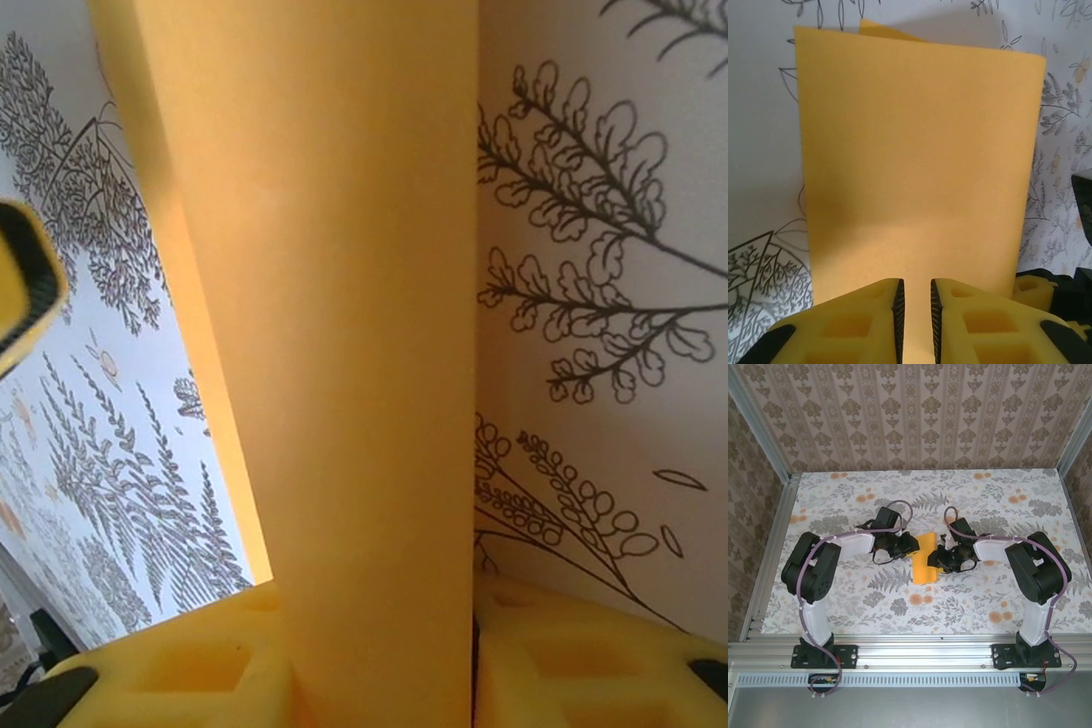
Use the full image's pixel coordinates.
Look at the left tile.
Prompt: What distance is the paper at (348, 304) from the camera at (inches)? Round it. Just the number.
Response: 2

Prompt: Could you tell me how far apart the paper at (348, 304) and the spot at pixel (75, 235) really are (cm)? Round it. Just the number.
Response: 13

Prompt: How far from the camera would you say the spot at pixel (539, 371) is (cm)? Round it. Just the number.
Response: 7

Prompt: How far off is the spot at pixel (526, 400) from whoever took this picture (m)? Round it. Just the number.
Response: 0.07

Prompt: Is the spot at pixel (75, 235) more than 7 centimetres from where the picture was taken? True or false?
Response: true

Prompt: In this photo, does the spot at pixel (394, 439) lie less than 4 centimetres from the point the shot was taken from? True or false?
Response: false

